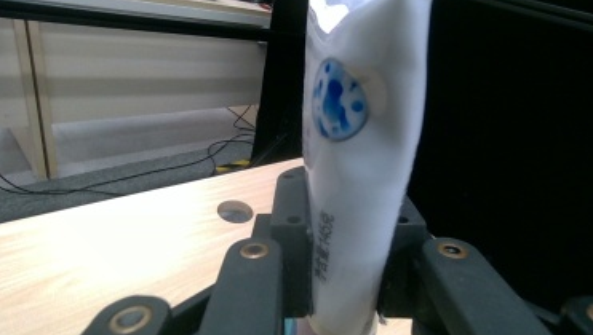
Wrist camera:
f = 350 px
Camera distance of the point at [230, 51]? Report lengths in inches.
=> Looks like 66.9 inches.
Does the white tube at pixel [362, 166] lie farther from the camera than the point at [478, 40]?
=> no
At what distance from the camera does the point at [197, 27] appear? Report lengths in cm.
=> About 109.0 centimetres from the camera.
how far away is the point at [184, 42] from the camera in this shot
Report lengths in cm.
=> I'd say 151.3 centimetres.
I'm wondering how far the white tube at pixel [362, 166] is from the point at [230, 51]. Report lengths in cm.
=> approx 175.9 centimetres
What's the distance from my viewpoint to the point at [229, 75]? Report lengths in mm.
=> The depth is 1777 millimetres.
